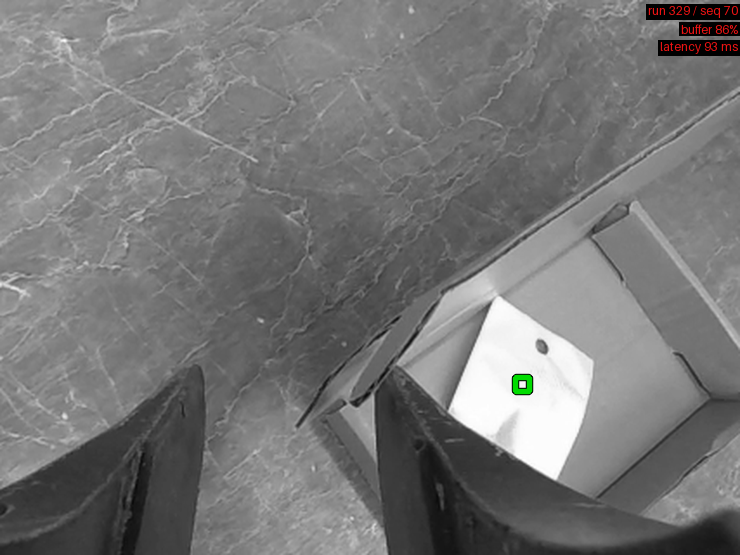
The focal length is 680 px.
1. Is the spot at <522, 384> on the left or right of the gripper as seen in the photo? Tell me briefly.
Right for the spot at <522, 384>.
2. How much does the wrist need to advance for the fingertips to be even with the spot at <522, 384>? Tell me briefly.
I'd say 45 mm.
